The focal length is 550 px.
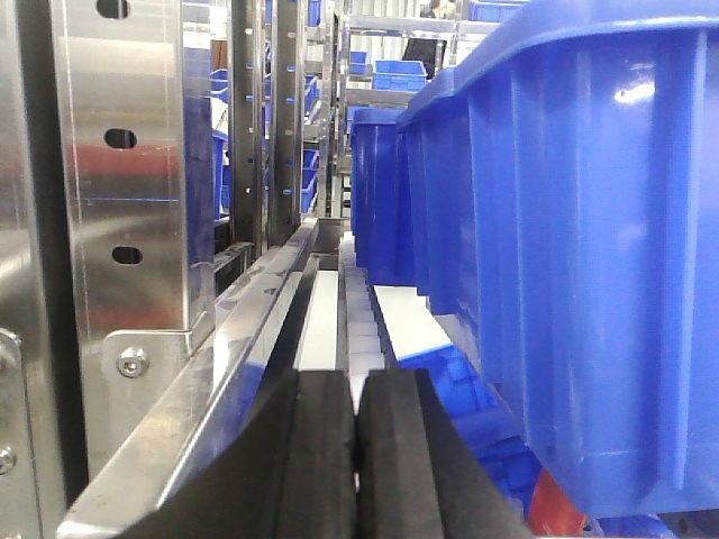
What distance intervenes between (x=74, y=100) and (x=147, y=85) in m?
0.029

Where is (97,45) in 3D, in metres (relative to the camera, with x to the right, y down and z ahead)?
(-0.095, -0.076, 0.215)

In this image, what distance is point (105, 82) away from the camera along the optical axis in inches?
8.64

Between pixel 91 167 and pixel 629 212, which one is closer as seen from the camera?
pixel 629 212

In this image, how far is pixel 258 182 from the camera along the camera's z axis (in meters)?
0.869

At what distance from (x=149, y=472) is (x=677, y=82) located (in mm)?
221

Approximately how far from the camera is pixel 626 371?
19.2 centimetres

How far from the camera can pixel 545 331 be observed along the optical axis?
0.700 ft

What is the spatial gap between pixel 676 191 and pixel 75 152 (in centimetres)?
22.1

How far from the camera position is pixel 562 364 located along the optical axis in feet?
0.670

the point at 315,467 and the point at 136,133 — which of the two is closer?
the point at 315,467

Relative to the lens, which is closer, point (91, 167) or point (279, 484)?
point (279, 484)

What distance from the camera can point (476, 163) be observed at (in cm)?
26.3

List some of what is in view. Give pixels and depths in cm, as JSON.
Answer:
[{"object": "blue bin", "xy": [595, 225], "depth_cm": 18.4}]

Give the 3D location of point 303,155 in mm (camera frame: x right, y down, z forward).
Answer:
(-80, -168, 1051)

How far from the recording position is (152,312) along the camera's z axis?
25.0 cm

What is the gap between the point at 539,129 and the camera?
7.74 inches

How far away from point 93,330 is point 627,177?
0.735 feet
